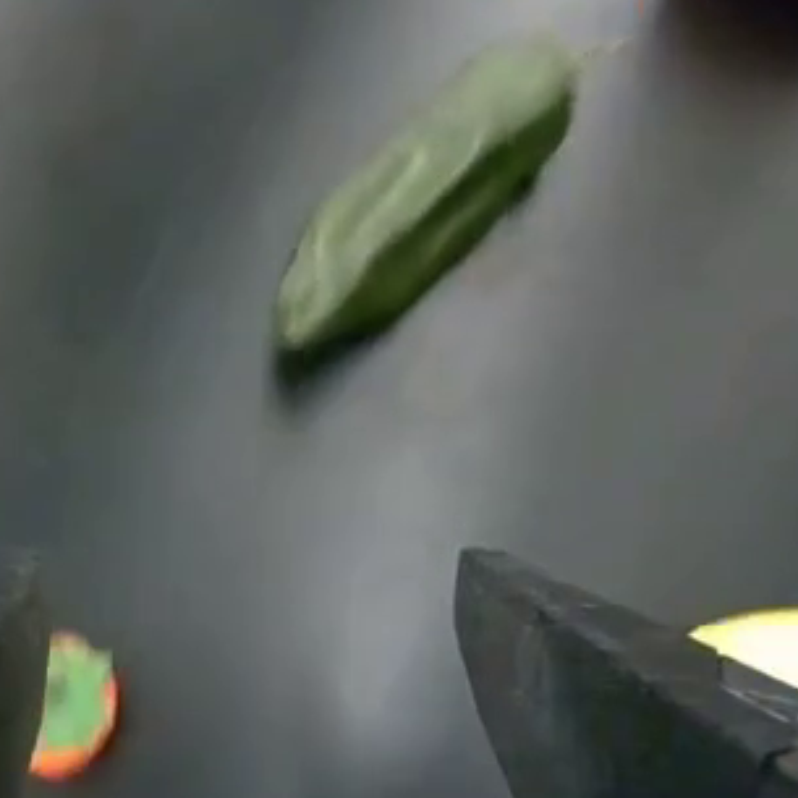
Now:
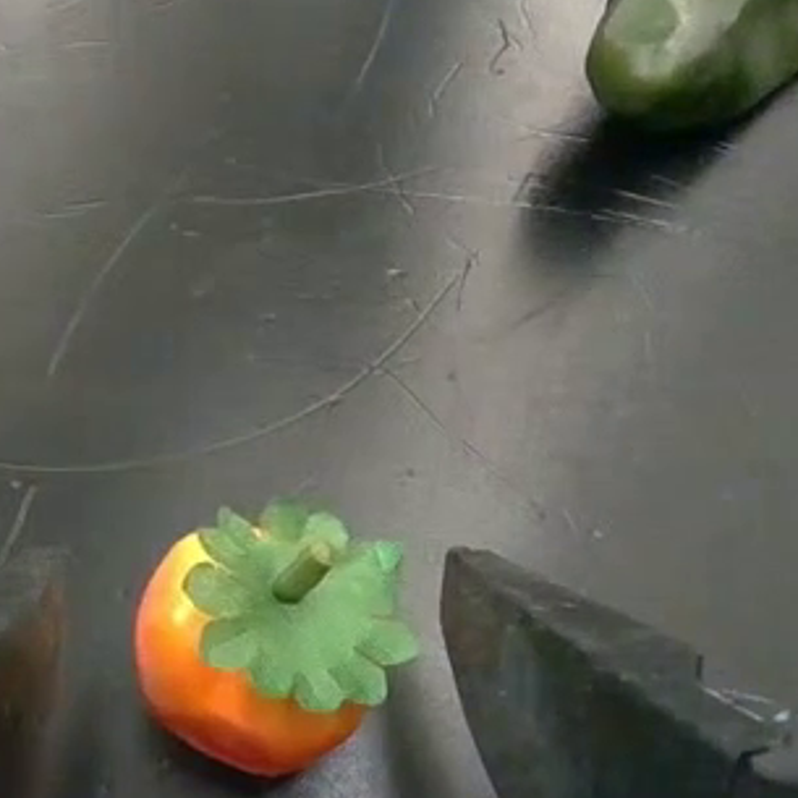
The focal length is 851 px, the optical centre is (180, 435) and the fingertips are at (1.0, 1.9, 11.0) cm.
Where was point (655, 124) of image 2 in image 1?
[317, 345]
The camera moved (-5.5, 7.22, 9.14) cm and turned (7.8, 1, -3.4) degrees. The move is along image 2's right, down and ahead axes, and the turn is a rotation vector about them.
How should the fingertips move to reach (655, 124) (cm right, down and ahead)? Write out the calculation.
Same point in image 1: (317, 345)
Lens distortion: small
With the camera's turn undone = (317, 345) rotated by (-7.8, -1, 3.4) degrees = (303, 469)
Shift in x = 303 - 655 = -352 px
Pixels from centre = 303 - 180 = 123 px
Depth = (focal length * move right - pixels from centre * move ahead) / shift = (851 * (-5.5) - 123 * 9.14) / (-352) = (-4680.5 - 1124.22) / (-352) = -5804.72 / (-352) = 16.5 cm
Right of the camera = (x - centre x) * depth / focal length = (655 - 180) * 16.5 / 851 = 9.2 cm
Down from the camera = (y - centre y) * depth / focal length = (124 - 435) * 16.5 / 851 = -6.0 cm
Offset = (right, down, depth) - fingertips = (9.2, -6.0, 16.5) - (1.0, 1.9, 11.0) = (8.2, -7.9, 5.5) cm
Would the fingertips close on that exact spot? no
